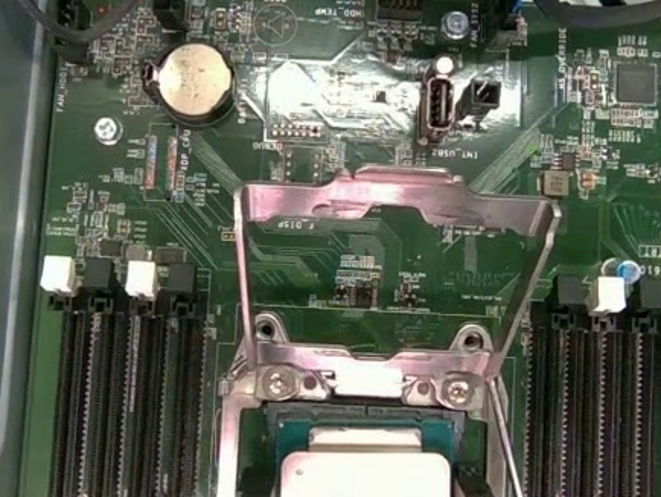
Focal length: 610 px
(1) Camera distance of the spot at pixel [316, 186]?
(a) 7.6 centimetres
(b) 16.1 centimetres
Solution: (b)
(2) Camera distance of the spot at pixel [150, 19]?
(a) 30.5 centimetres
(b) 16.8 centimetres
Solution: (b)
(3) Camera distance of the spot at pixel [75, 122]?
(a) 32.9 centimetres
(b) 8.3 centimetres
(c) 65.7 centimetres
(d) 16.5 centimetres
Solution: (d)
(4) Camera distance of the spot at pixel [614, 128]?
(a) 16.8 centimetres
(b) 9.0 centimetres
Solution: (a)
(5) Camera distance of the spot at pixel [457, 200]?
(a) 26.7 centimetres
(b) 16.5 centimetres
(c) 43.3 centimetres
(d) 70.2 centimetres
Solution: (b)
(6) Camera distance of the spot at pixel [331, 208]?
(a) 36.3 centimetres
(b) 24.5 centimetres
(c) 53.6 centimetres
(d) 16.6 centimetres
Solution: (d)
